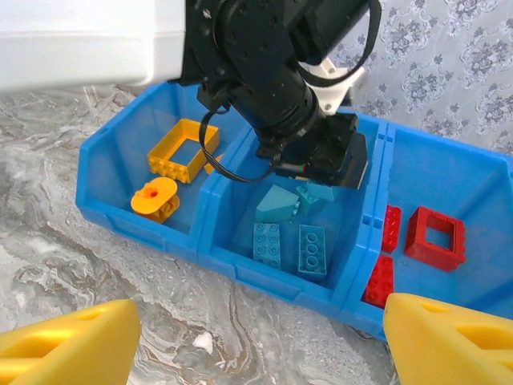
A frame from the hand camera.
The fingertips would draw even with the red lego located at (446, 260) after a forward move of 0.24 meters.
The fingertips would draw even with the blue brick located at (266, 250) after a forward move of 0.23 meters.
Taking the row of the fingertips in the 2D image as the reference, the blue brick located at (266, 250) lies above it.
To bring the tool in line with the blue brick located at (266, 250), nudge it right.
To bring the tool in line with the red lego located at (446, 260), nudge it right.
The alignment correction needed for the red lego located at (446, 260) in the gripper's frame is 0.23 meters to the right and 0.16 meters down.
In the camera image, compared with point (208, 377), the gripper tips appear higher.
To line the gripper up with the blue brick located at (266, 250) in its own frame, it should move 0.01 meters to the right and 0.14 meters down.
